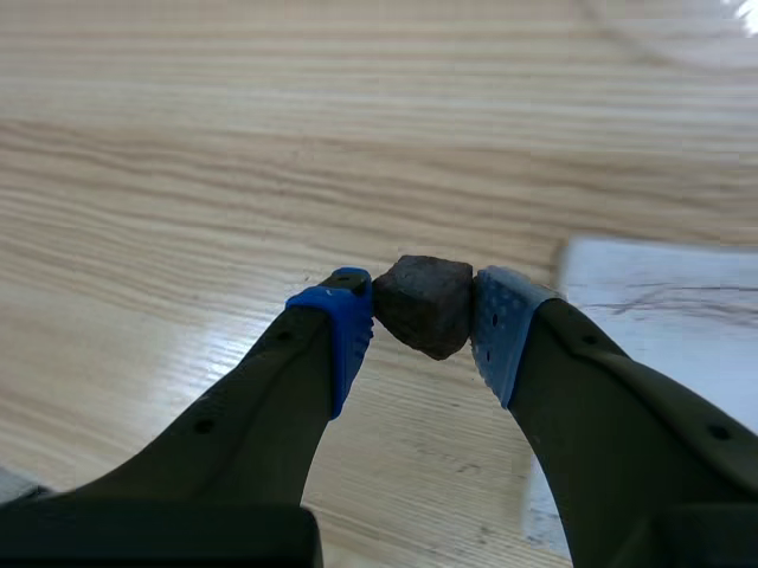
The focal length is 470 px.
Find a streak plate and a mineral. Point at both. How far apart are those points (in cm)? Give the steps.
Streak plate: pixel (665, 315), depth ≈ 12.1 cm
Mineral: pixel (424, 302), depth ≈ 12.7 cm
Difference in the image plane ≈ 6.2 cm
Depth difference = 12.7 − 12.1 = 0.6 cm
Distance = √(difference in the image plane² + depth difference²) = √(6.2² + 0.6²) = 6.2 cm
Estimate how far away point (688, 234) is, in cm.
12.5
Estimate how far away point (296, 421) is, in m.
0.099
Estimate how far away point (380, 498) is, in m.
0.180
